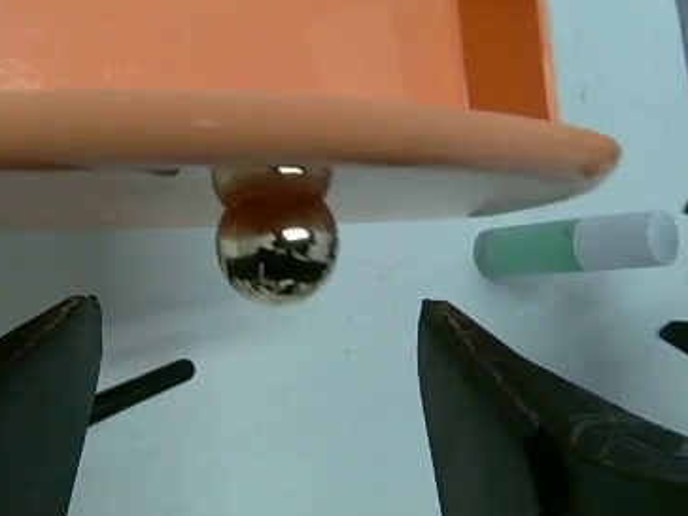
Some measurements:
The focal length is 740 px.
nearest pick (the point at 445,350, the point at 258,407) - The point at 445,350
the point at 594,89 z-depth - 58.3 centimeters
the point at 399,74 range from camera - 20.4 centimeters
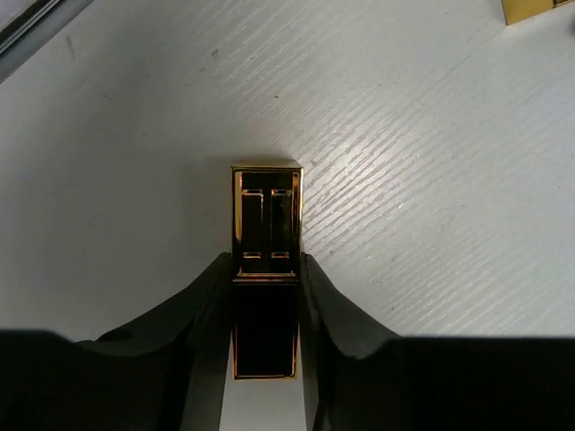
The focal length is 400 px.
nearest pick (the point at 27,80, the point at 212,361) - The point at 212,361
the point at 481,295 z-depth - 16.5 centimeters
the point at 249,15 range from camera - 13.2 centimeters
